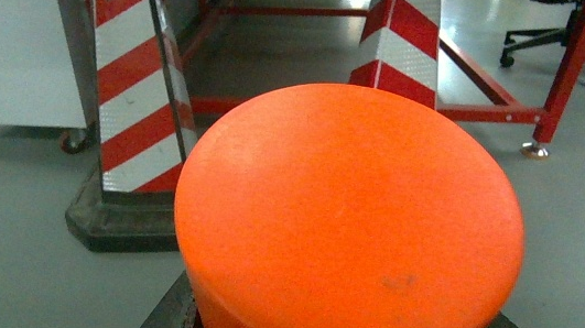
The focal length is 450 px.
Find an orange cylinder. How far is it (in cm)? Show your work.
Location: (350, 228)
Edges: (197, 300), (517, 202)
Size in the image = √((517 - 197)² + (300 - 202)²) = 335 px
Real size ≈ 4.9 cm
Depth = focal length × real size / size in the image = 450 × 4.9 / 335 = 6.6 cm
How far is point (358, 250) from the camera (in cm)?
5.9
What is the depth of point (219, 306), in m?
0.06
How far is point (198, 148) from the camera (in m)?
0.07
